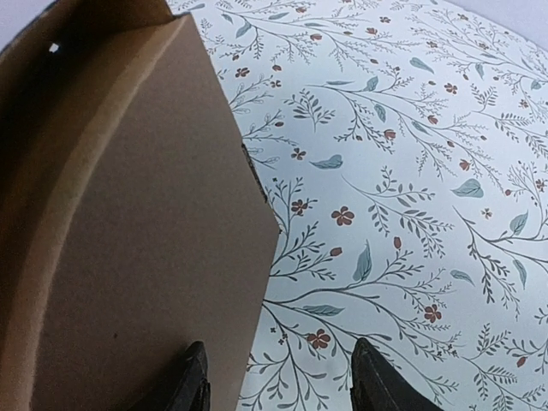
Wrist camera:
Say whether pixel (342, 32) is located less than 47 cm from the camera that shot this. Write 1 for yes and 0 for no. 1
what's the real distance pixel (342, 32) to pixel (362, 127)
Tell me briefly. Straight line: 15.8 cm.
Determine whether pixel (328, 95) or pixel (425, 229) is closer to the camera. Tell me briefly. Pixel (425, 229) is in front.
